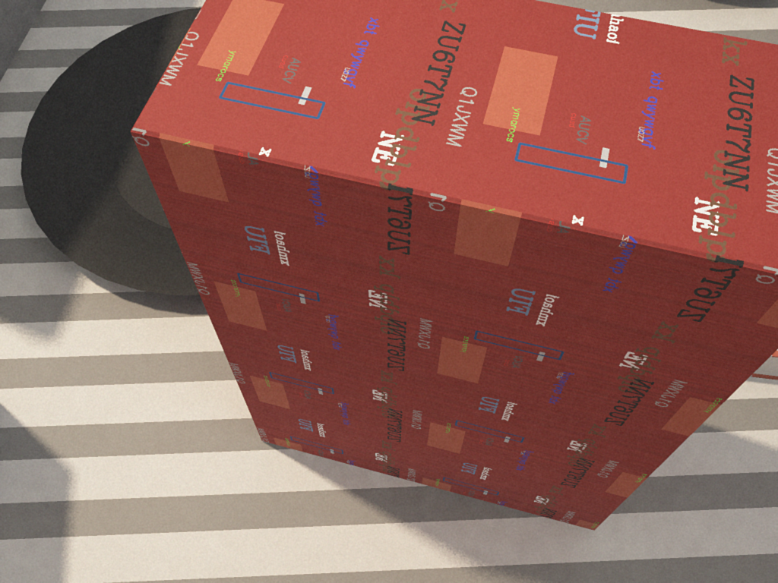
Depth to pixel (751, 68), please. About 17.9 cm
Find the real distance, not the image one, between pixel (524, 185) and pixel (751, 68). About 6.5 cm
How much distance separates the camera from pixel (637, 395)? About 21.3 cm
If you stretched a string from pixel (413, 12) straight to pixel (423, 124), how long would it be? About 3.6 cm
